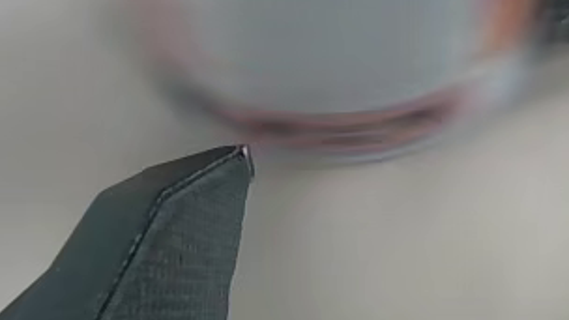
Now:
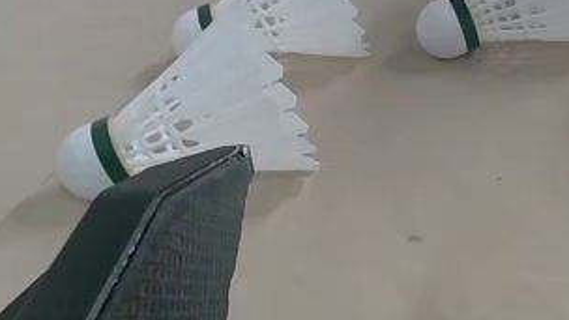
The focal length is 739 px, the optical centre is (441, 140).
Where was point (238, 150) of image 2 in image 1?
on the gripper
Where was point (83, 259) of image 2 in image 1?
on the gripper
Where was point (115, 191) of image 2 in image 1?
on the gripper
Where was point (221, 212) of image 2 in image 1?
on the gripper
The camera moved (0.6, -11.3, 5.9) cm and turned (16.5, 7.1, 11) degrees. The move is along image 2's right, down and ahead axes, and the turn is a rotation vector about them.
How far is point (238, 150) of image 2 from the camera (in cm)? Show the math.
Match in image 1: it moves with the camera, so can't triangulate
Depth by eye: about 9.5 cm
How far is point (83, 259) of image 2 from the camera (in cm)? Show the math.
Match in image 1: it moves with the camera, so can't triangulate
Depth by eye: about 6.6 cm
